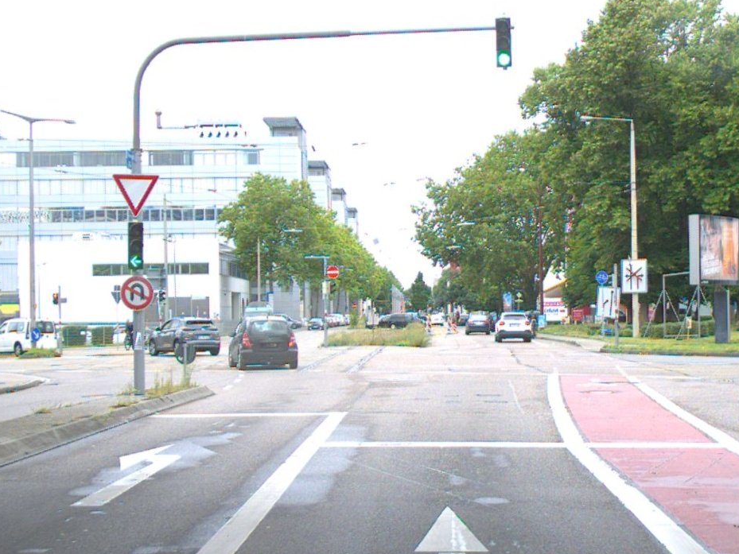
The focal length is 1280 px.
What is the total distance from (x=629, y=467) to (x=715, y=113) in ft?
222

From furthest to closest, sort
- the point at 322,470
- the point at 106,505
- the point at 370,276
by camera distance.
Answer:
the point at 370,276, the point at 322,470, the point at 106,505

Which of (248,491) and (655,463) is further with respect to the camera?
(655,463)

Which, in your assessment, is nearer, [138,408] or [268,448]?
[268,448]

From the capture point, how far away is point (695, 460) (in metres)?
13.7

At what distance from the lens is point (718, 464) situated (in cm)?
1324

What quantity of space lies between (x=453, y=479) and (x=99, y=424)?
7262 millimetres

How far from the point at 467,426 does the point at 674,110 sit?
64.7 meters

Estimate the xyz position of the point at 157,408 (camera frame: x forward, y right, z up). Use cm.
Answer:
(2144, -347, -207)

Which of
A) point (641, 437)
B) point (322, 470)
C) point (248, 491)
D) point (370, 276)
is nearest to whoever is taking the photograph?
point (248, 491)

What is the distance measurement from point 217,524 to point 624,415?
1104 centimetres

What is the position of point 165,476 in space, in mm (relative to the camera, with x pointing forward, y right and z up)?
(13102, -2056, -1918)

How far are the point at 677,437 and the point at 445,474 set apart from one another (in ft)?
15.4

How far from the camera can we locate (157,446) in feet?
52.6

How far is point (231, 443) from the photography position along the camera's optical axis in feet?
52.3

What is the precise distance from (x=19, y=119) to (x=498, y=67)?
3913cm

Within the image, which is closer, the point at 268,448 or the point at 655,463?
the point at 655,463

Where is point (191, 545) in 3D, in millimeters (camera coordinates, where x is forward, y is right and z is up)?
(8862, -1214, -1754)

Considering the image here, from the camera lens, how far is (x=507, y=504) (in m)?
10.6

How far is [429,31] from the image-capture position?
894 inches

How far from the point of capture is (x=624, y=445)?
15264 millimetres

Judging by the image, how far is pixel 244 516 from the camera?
33.4ft

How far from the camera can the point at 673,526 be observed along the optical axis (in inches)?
372
